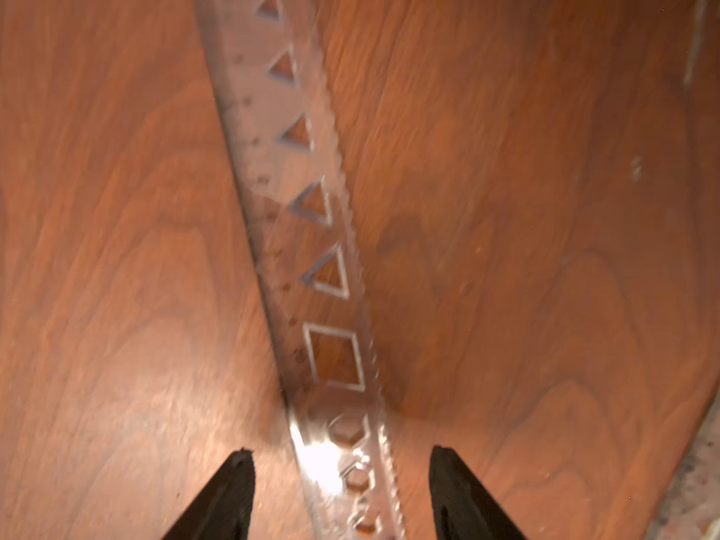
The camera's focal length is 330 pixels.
The remaining forward travel before the fingers are even with the ruler at x=258, y=35 is 4.5 centimetres.
For a straight-on approach to the ruler at x=258, y=35, shift the end effector 2.5 centimetres left and 10.5 centimetres up.
